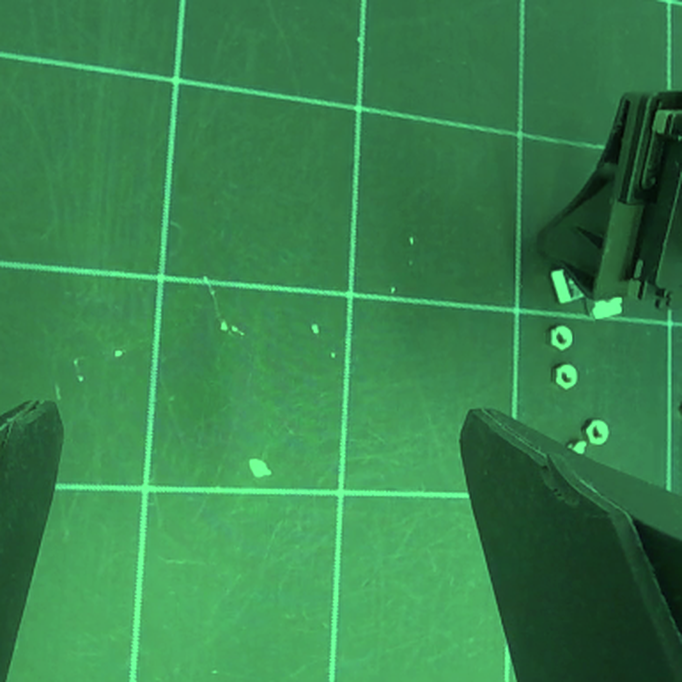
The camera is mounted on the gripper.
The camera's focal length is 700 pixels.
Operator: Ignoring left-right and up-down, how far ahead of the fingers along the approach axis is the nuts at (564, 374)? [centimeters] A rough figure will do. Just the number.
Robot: 16
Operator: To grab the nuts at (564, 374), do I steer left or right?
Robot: right
